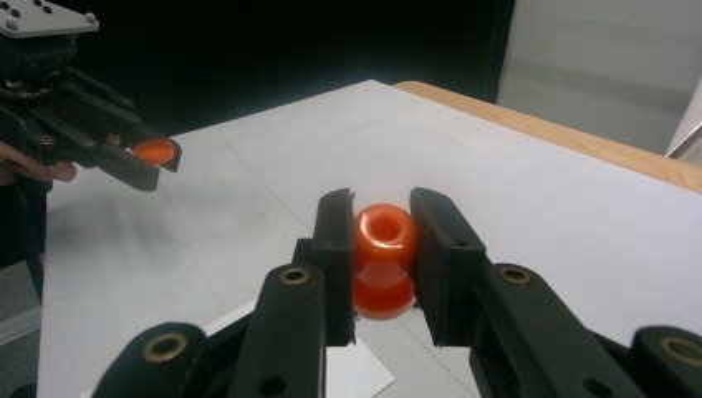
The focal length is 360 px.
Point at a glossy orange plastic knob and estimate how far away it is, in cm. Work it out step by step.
Location: (386, 228)
Edges: (386, 204), (386, 317)
Apparent size = 317 - 204 = 113 px
Real size ≈ 3.1 cm
Distance from the camera = focal length × real size / apparent size = 360 × 3.1 / 113 = 9.9 cm
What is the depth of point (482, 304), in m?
0.07
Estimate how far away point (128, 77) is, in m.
0.55
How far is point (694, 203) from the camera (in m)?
0.31
